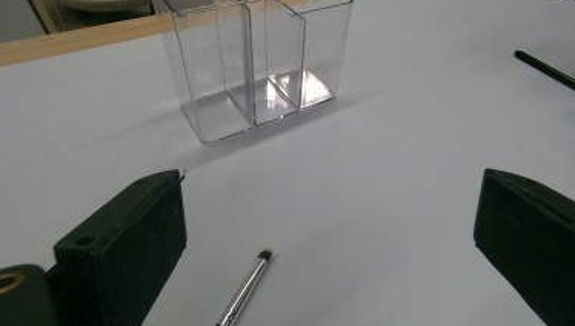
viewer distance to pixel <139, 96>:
29.3 centimeters
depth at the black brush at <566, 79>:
32.7 centimeters
